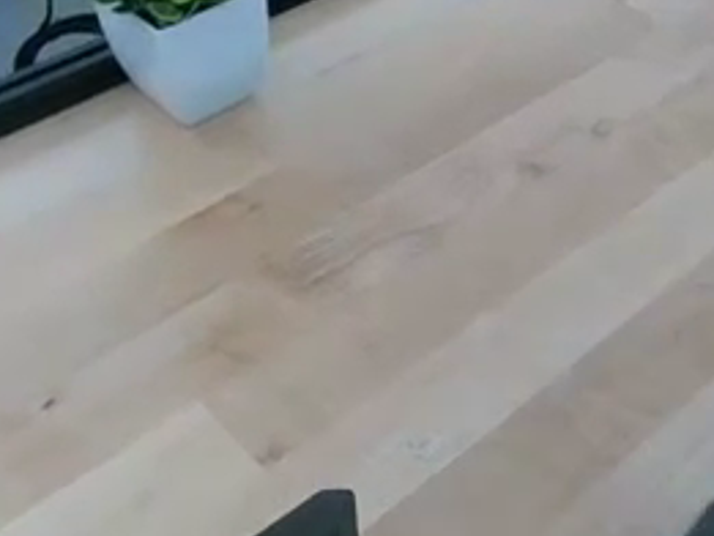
Question: How distant is point (556, 449) from point (501, 157), in inches?
Answer: Around 7.2 inches.

Question: How much further from the camera does point (649, 97) appear to be than point (556, 449), in inches?
Answer: Around 6.1 inches.

Question: Can you measure point (649, 97) to point (318, 400), in inches?
Answer: Around 11.0 inches.

Question: Checking: how far is point (94, 343) from my camera right now, in inches?
Answer: Around 15.9 inches.

Question: depth of point (274, 28)
In inches, please.
Answer: Around 22.1 inches.

Question: I'd like to know the distance between point (94, 343) and point (332, 201). In inches, please.
Answer: Around 5.4 inches.

Question: Tell me if point (318, 400) is nearer to the camera than 6.6 inches.
Answer: No.

Question: Estimate how far from the lens point (501, 157) is. In inches, please.
Answer: Around 19.0 inches.

